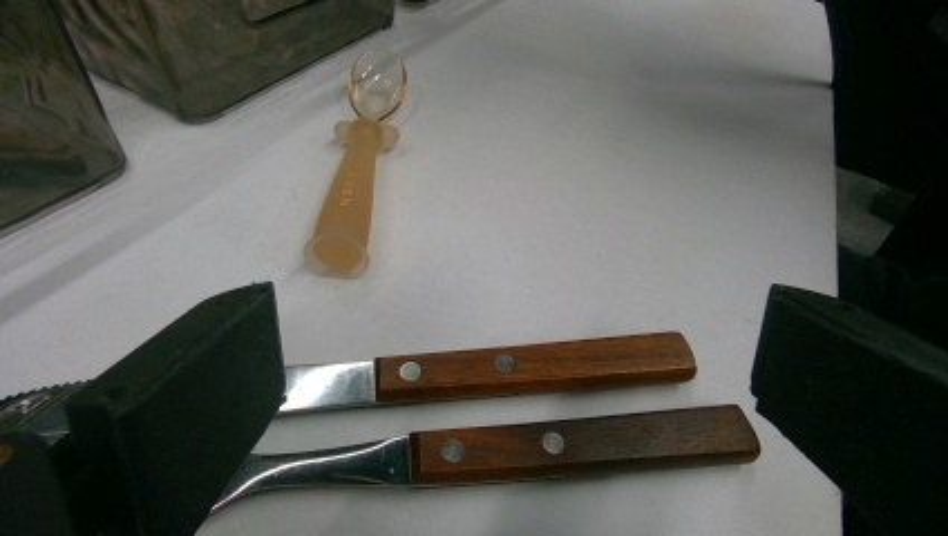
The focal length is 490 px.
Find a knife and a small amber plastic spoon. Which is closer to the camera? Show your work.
Knife: at (696, 436), depth ~ 13.4 cm
Small amber plastic spoon: at (336, 249), depth ~ 16.1 cm
Comparison: 13.4 < 16.1
Answer: knife
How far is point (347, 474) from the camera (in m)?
0.12
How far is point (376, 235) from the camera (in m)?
0.18
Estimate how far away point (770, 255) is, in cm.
20.7
